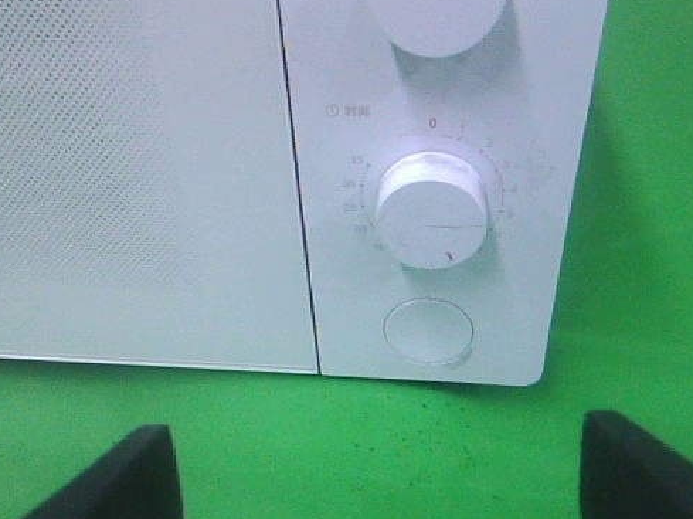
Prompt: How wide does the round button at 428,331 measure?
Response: Roughly 3.5 centimetres

